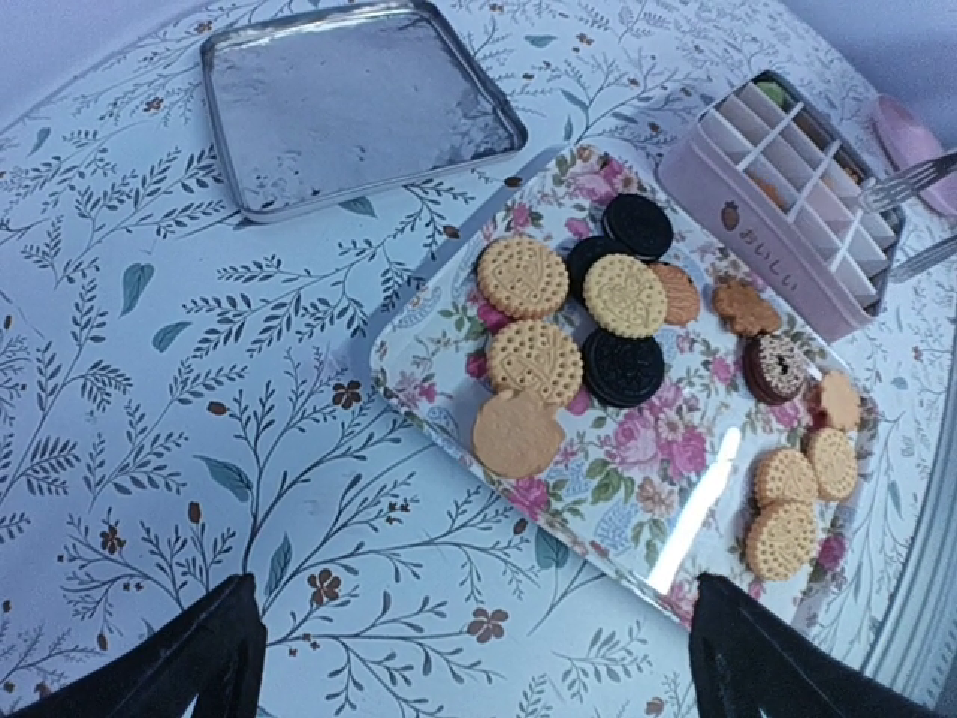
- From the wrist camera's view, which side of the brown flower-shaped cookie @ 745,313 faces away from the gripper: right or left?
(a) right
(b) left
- a
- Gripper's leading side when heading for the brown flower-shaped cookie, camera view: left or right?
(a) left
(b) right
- b
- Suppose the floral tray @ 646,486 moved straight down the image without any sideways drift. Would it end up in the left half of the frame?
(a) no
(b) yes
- a
